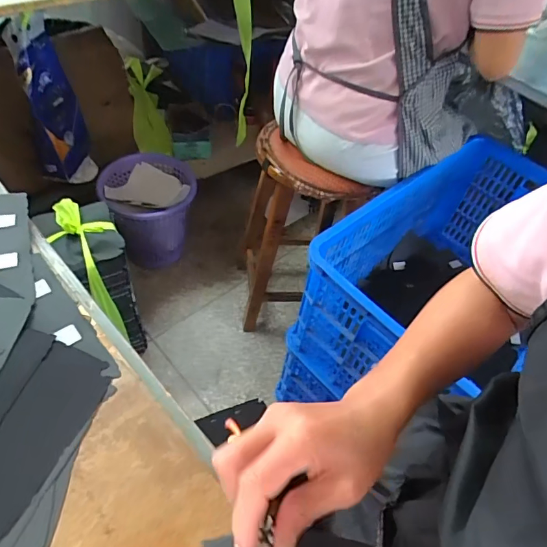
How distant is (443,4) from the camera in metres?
0.624

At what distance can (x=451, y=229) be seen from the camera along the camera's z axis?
1.166 meters

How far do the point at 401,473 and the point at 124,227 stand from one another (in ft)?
3.702

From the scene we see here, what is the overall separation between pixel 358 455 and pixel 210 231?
141.5cm

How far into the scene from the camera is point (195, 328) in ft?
4.487

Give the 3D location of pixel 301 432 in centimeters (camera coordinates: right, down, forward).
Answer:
(1.6, 8.8, 24.2)

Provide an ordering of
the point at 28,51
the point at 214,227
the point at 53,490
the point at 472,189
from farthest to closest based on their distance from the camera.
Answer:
the point at 214,227 > the point at 28,51 > the point at 472,189 > the point at 53,490

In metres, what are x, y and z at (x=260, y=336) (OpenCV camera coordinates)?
(-0.039, 0.196, 1.363)

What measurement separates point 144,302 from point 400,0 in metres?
1.137

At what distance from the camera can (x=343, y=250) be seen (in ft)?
2.874

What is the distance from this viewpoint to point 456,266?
1.171 meters

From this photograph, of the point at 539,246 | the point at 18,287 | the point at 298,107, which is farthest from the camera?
the point at 298,107

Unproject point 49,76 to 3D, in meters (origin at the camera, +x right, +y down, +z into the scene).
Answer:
(-0.647, -0.571, 1.270)

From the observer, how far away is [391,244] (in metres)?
1.068

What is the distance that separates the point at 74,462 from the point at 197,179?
1.217m

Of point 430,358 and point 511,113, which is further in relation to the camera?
point 511,113

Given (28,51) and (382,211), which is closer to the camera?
(382,211)

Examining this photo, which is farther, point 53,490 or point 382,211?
point 382,211

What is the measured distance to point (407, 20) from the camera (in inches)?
24.93

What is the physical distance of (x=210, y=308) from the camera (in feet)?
4.662

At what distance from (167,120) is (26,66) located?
2.281ft

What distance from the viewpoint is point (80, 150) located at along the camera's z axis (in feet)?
4.775

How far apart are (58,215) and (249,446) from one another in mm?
934
